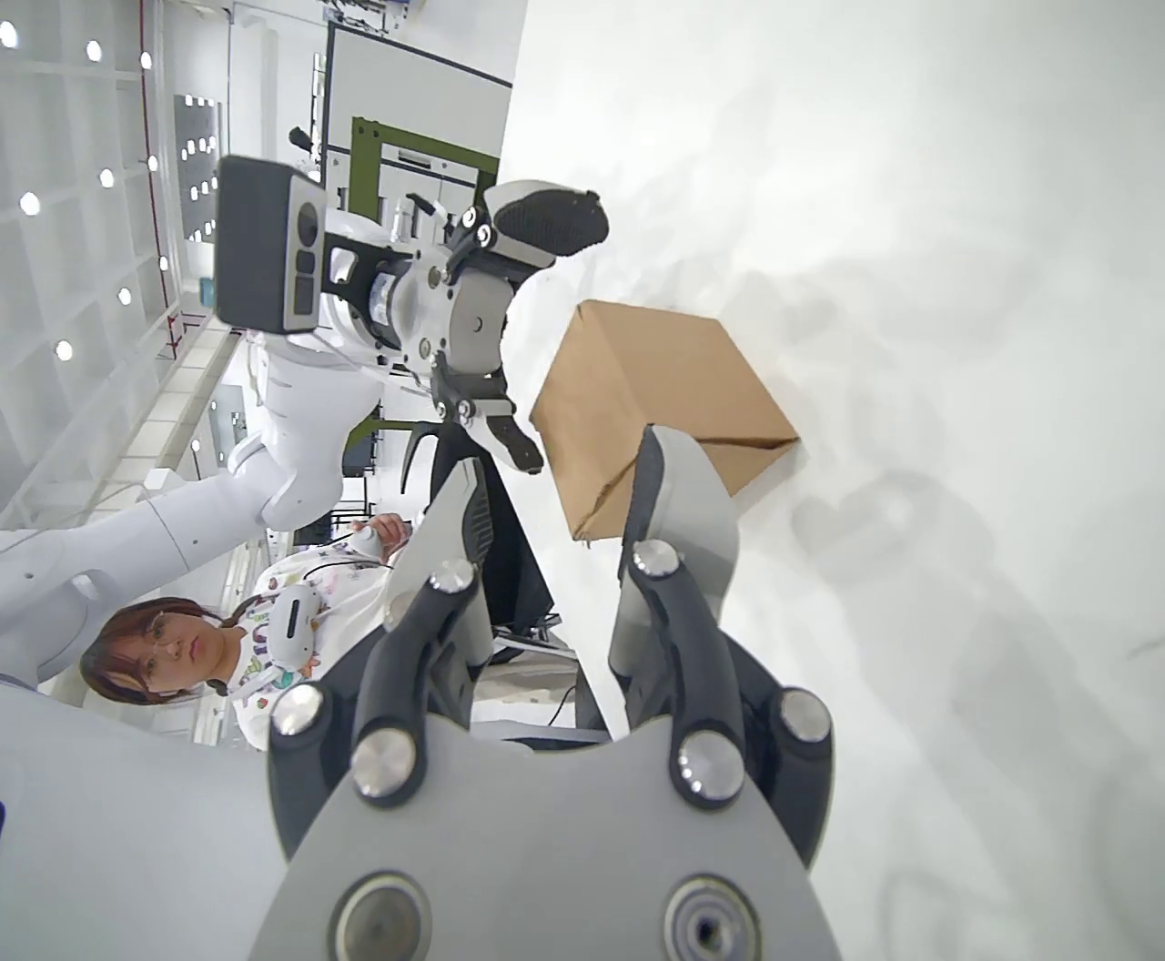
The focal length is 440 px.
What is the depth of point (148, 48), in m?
4.058
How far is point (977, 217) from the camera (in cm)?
12.7
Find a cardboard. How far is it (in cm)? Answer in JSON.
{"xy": [629, 369], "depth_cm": 17.8}
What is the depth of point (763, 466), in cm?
20.1
